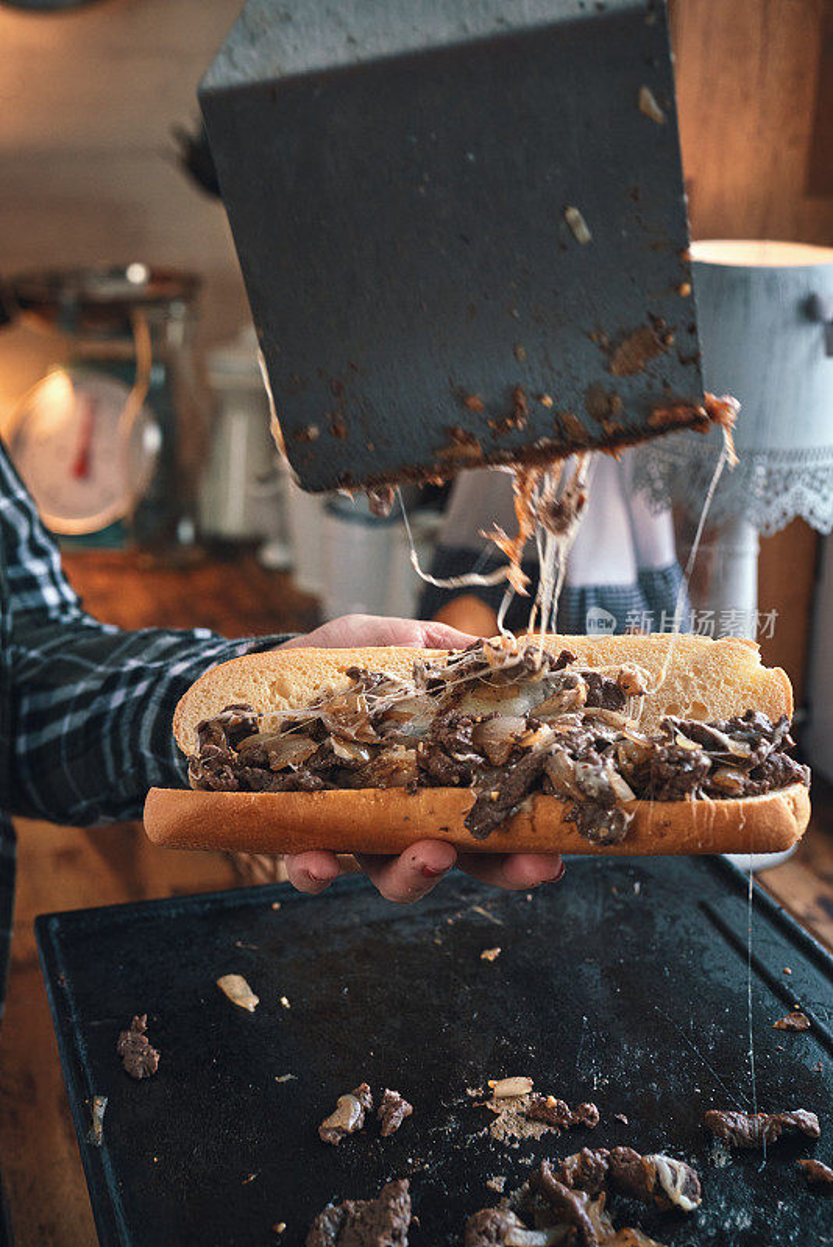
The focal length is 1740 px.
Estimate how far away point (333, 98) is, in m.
0.509
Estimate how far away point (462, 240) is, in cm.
52.4
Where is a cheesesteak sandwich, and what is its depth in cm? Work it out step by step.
Location: (492, 752)
Endpoints: (150, 794), (791, 742)
Size in pixels = sqrt((791 - 150)**2 + (794 - 742)**2) = 643 px
Physical size ~ 26.0 cm
Distance = focal length * physical size / size in pixels = 1740 * 26.0 / 643 = 70.4 cm
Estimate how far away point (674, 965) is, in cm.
73.4
